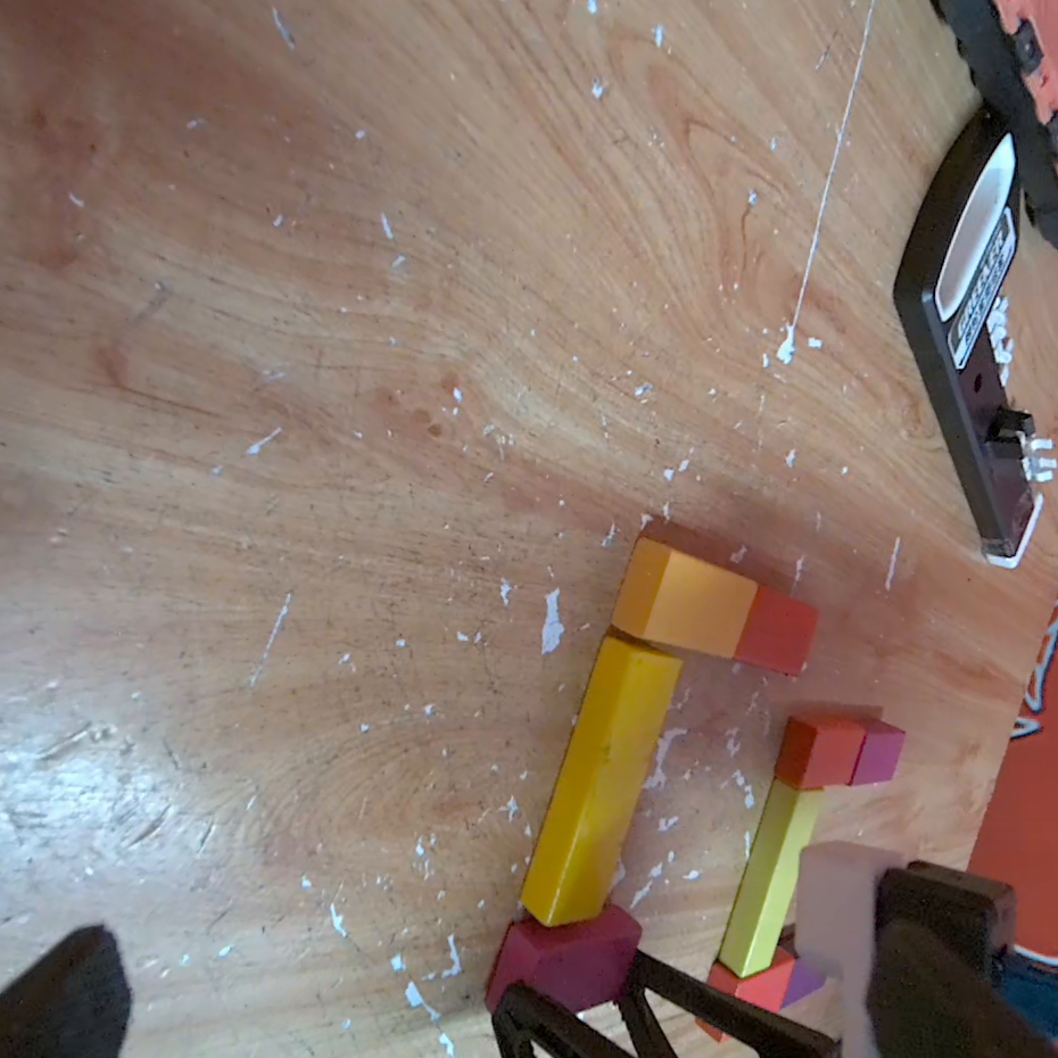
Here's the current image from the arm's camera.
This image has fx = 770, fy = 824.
far object the red block located at column 779, row 636 vs the orange block located at column 683, row 602 = The red block.
the orange block located at column 683, row 602 width, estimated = 29 mm.
measured depth of the magenta block located at column 563, row 960 = 261 mm.
